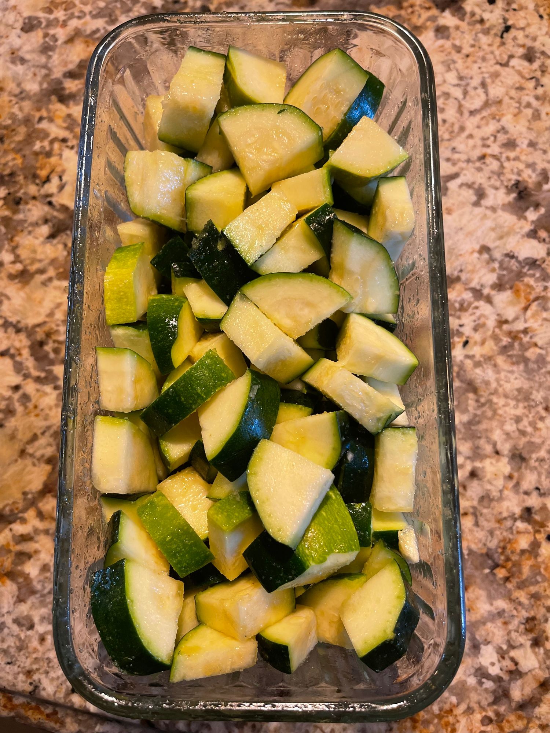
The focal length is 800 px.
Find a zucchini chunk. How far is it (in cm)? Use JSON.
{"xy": [135, 615], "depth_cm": 22.7}
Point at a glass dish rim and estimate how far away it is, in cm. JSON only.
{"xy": [443, 421], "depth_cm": 24.6}
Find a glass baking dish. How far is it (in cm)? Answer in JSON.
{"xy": [423, 392], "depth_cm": 25.8}
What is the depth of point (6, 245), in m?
0.322
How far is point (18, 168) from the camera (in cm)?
32.8
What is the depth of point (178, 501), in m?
0.247
